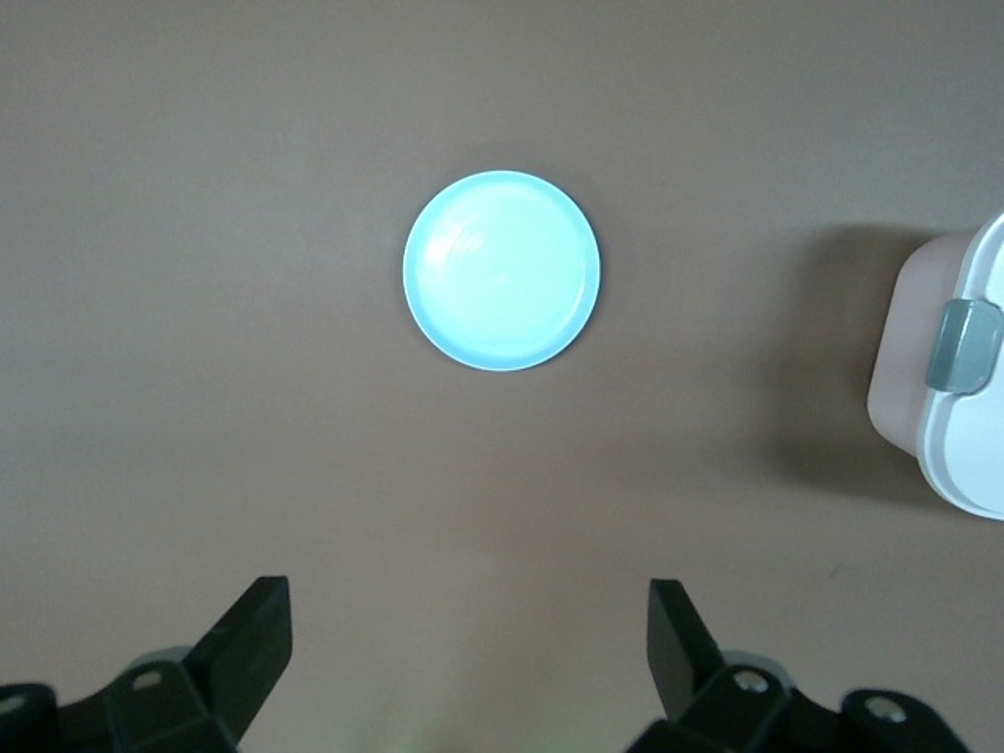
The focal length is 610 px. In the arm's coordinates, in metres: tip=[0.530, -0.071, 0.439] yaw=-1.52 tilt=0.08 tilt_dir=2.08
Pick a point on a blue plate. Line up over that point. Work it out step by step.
Blue plate: at (502, 272)
Spot straight below the gripper: (529, 390)
Gap right in the picture ≈ -0.024 m
Gap up in the picture ≈ 0.115 m
Picture right, in the arm's axes = (cos(yaw), sin(yaw)) = (cos(-1.52), sin(-1.52)) = (0.051, -0.999)
Picture up, in the arm's axes = (-sin(yaw), cos(yaw)) = (0.999, 0.051)
Move = gap right · picture right + gap up · picture up = -0.024 · (0.051, -0.999) + 0.115 · (0.999, 0.051) = (0.114, 0.030) m
New position = tip + move = (0.530, -0.071) + (0.114, 0.030) = (0.644, -0.041) m
Distance to move = √(0.114² + 0.030²) = 0.118 m
Lined up before moving (within 0.02 m)? 0.118 ≥ 0.02, so no
